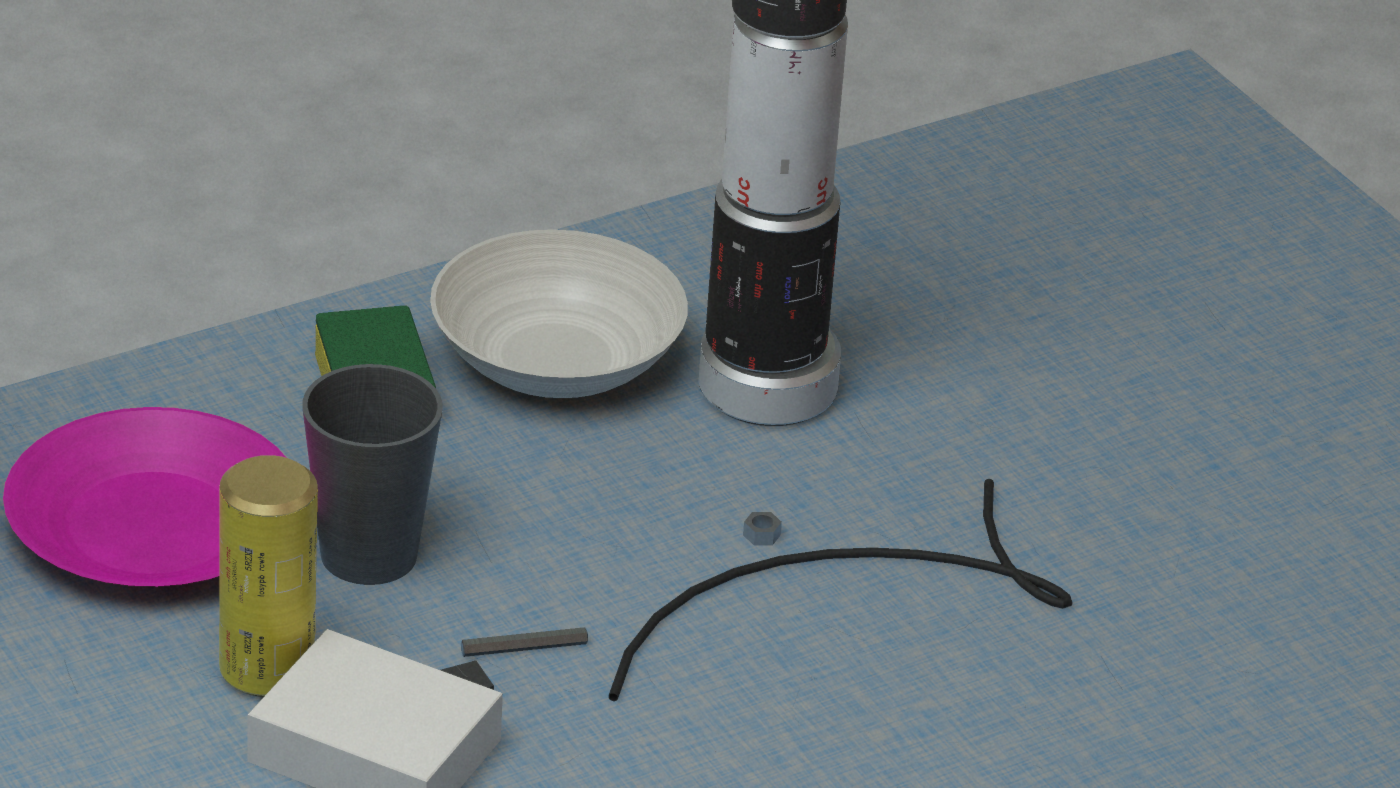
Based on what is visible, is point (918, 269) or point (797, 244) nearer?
point (797, 244)

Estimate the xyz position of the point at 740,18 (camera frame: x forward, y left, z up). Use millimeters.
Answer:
(2827, -23, 215)

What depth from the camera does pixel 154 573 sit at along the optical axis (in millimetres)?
2813

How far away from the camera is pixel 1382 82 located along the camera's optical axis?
468.6cm

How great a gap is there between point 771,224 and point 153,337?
1.44 meters

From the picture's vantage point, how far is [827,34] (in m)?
2.83

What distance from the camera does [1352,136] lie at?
4606mm

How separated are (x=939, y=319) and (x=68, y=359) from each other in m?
1.32

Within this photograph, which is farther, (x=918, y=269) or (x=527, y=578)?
(x=918, y=269)

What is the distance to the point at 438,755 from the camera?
8.697 feet

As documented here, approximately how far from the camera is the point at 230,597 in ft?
8.86

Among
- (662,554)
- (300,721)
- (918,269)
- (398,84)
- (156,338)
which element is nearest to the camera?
(300,721)

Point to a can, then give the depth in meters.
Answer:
(783,120), 2.849 meters

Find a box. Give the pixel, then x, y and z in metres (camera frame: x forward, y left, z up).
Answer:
(372, 721), at (2.671, 0.177, -0.177)

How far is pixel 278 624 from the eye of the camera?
106.41 inches

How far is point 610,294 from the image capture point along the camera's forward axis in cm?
304.2

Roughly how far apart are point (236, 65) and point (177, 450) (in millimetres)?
1732

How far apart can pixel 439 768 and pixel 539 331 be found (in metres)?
0.45

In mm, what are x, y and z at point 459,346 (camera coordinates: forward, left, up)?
(2943, 144, 28)
